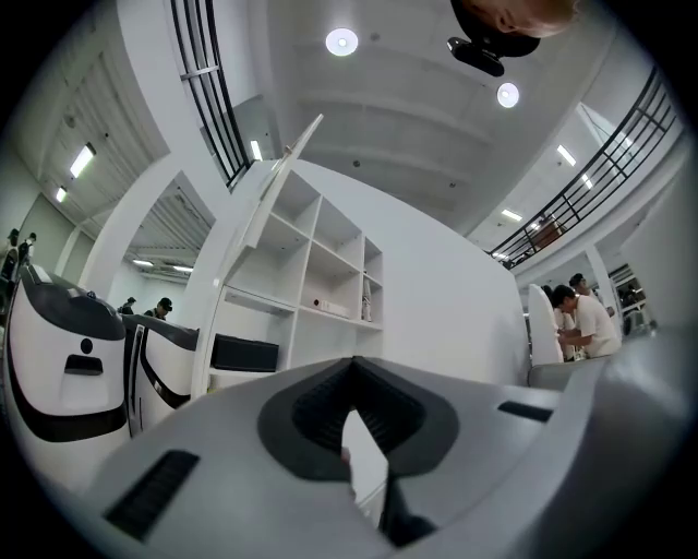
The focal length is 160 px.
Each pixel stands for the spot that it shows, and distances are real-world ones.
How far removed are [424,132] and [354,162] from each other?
6.754ft

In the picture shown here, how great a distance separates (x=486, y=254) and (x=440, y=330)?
1.418 meters

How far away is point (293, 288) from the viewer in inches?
26.18

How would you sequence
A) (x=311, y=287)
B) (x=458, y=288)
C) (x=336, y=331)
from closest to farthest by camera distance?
1. (x=311, y=287)
2. (x=336, y=331)
3. (x=458, y=288)

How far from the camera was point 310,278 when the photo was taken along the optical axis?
98.8cm

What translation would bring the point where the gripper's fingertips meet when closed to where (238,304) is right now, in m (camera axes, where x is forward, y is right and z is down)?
(0.466, -0.455, 0.044)

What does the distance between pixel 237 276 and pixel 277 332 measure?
0.304 m

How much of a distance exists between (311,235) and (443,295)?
1251mm

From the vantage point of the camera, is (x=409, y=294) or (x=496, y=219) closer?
(x=409, y=294)

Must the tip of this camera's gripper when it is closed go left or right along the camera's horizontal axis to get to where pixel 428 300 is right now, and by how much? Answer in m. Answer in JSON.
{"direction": "right", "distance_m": 0.645}

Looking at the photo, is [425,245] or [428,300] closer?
[428,300]

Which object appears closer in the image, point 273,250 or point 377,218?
point 273,250

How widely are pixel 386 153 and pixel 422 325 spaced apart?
4.685 metres

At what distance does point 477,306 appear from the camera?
139.1 cm

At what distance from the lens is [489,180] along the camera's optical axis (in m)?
3.815

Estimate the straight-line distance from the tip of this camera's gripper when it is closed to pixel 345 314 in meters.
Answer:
0.725

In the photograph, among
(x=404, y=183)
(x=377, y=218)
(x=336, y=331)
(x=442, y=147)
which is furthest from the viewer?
(x=404, y=183)

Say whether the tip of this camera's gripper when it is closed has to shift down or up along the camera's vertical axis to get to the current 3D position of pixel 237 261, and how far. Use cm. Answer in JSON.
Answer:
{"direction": "up", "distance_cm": 8.9}

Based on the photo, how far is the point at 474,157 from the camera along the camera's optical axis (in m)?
3.371

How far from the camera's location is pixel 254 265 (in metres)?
0.717

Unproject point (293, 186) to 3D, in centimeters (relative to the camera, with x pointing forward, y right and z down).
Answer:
(79.8, -31.0, -50.7)

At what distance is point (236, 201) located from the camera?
174.2cm

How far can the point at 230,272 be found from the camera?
0.344 meters

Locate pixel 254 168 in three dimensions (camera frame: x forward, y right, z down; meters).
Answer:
(2.091, -1.520, -1.750)

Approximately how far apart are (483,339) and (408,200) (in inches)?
201.59

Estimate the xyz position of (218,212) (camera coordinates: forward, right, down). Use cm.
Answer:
(160.9, -161.4, -82.0)

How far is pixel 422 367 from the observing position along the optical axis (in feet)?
3.461
